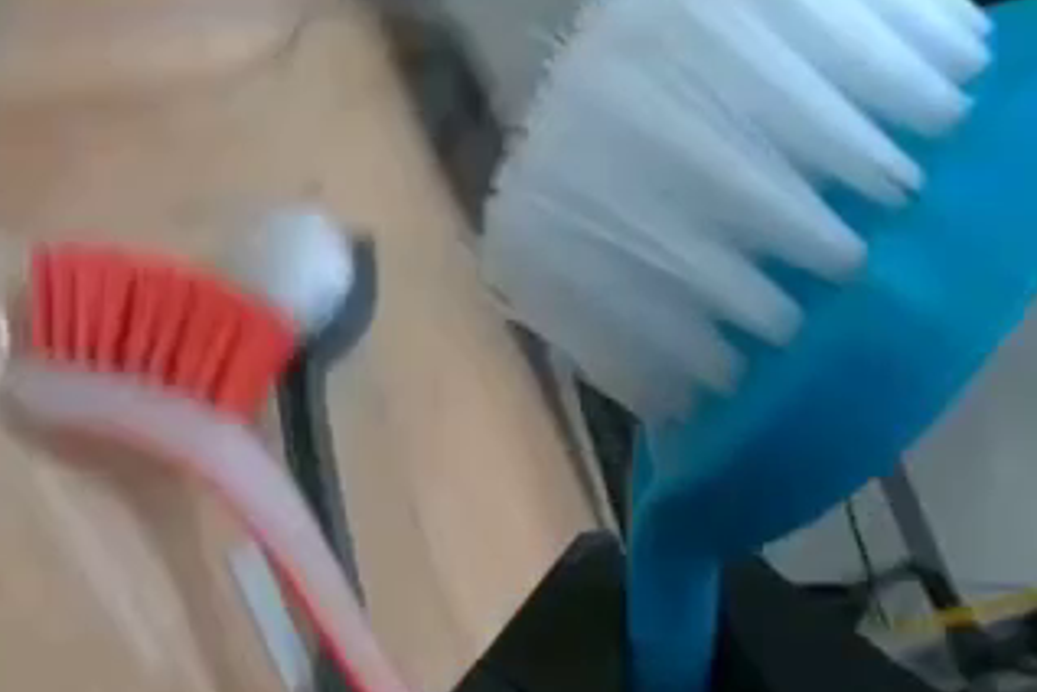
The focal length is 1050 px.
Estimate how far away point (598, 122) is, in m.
0.077
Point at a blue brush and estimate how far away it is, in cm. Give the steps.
Position in the image: (823, 155)
Edges: (487, 230), (895, 463)
Size in the image = √((895 - 487)² + (463 - 230)²) = 470 px
Physical size ≈ 3.5 cm
Depth = focal length × physical size / size in the image = 1050 × 3.5 / 470 = 7.8 cm
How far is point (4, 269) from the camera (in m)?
0.278
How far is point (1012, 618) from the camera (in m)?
1.398
